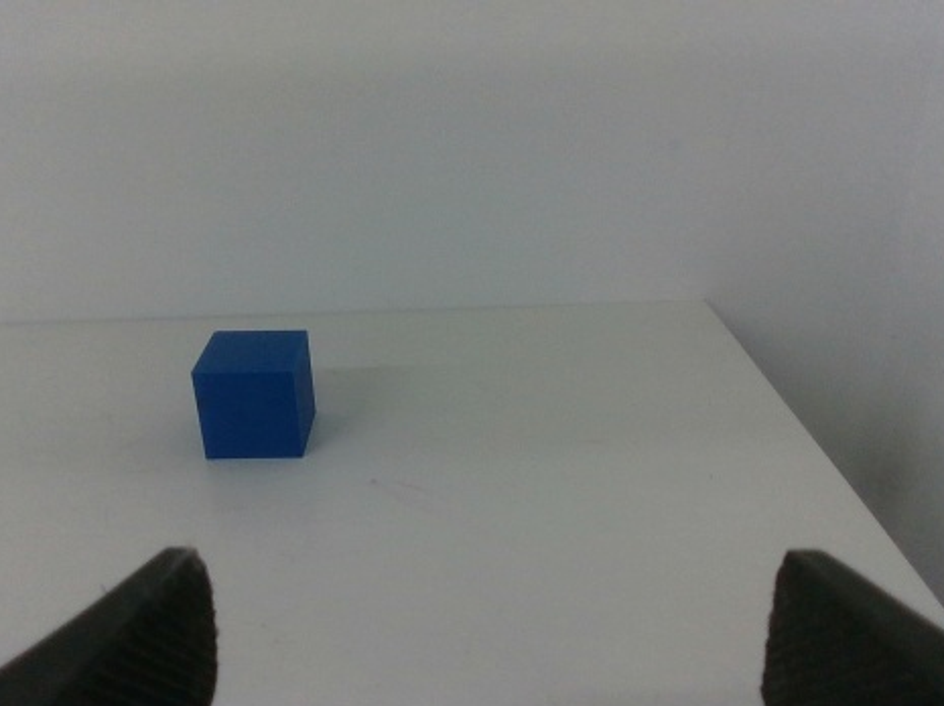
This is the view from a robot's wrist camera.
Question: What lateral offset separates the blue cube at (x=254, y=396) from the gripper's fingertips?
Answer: 102 mm left

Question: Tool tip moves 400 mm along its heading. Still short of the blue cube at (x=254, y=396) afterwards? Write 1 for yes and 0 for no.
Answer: 0

